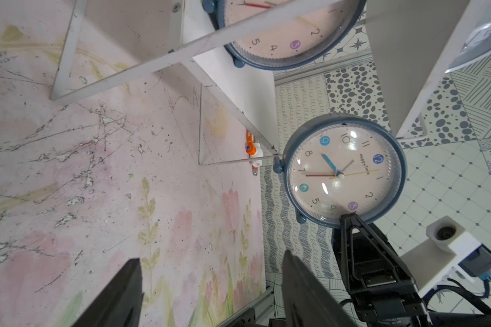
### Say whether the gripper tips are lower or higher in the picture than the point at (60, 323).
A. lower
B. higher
B. higher

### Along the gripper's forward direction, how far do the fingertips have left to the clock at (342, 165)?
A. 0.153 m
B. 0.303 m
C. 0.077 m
A. 0.153 m

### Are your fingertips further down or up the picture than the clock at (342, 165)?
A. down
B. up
A. down

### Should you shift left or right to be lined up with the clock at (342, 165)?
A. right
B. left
A. right

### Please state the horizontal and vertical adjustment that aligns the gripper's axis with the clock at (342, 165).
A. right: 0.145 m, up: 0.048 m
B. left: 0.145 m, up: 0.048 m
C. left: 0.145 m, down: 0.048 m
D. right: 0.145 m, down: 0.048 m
D. right: 0.145 m, down: 0.048 m

